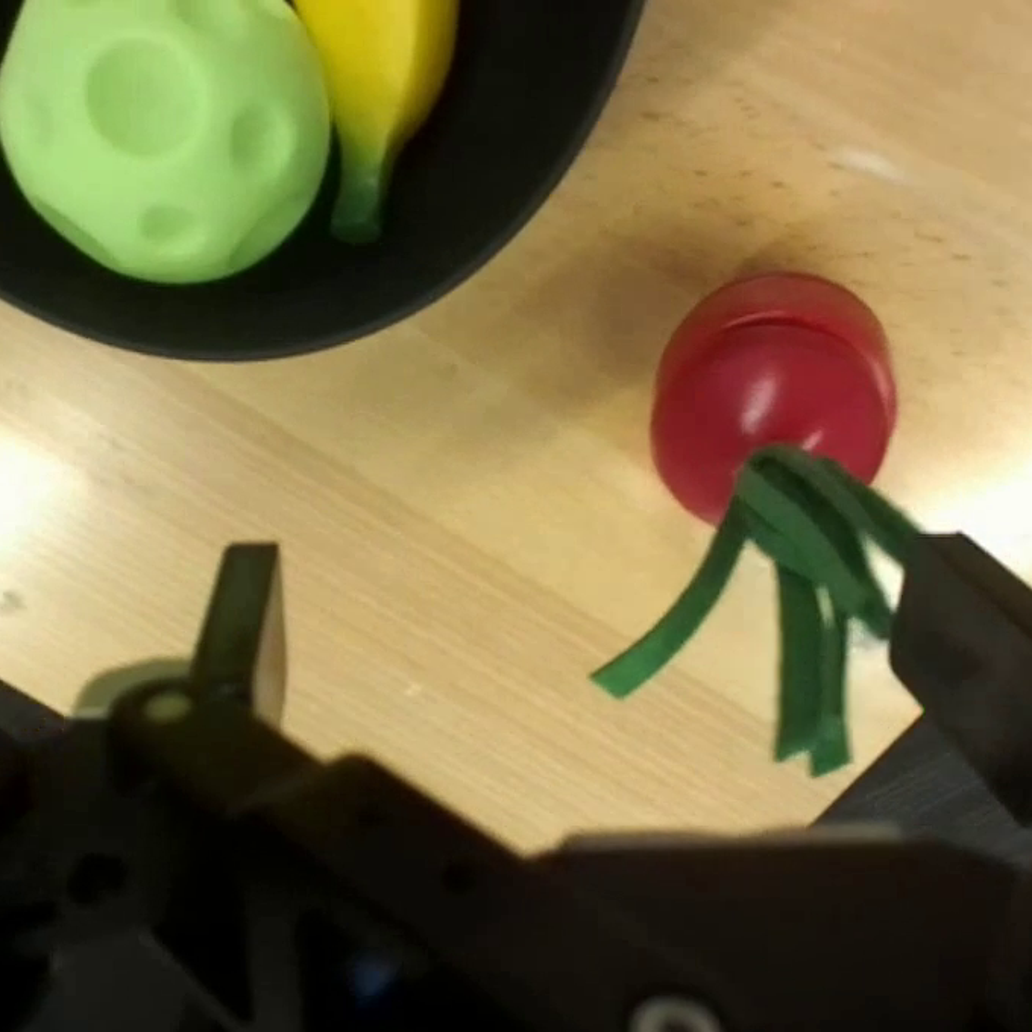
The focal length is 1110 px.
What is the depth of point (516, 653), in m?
0.313
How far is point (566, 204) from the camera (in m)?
0.262
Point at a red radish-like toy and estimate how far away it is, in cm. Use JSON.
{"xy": [774, 393], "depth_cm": 22.1}
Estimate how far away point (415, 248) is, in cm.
22.5
